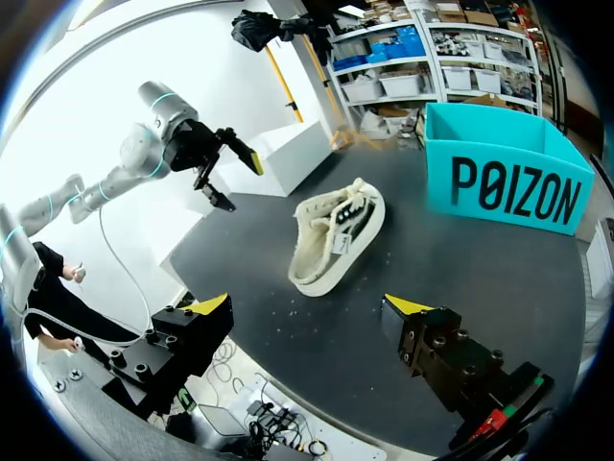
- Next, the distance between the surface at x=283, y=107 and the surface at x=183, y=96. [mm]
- 1037 mm
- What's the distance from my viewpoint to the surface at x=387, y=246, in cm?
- 34.4 cm
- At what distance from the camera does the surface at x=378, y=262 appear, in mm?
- 328 mm
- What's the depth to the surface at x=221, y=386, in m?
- 0.893 m
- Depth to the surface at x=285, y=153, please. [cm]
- 57.7 cm
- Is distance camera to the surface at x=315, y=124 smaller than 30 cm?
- no
